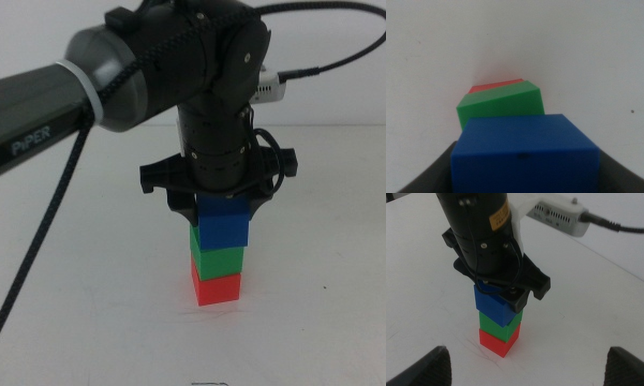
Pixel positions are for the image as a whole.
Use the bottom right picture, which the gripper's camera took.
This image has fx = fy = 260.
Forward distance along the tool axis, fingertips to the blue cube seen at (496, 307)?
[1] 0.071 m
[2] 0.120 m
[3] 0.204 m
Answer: 3
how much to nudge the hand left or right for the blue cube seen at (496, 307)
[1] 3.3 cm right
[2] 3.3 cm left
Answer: 2
